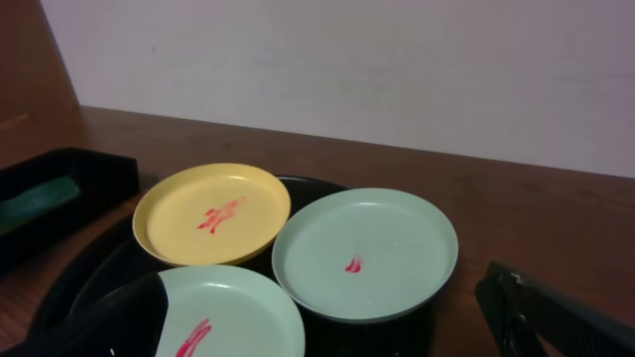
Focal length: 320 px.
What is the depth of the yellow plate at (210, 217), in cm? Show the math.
True size ≈ 18.1 cm
Edge pixels: (133, 216), (289, 211)
Apparent size = √((289 − 133)² + (216 − 211)²) = 156 px
Distance = focal length × true size / apparent size = 320 × 18.1 / 156 = 37.1 cm
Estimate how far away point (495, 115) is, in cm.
51.4
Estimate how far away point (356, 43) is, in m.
0.54
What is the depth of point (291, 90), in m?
0.63
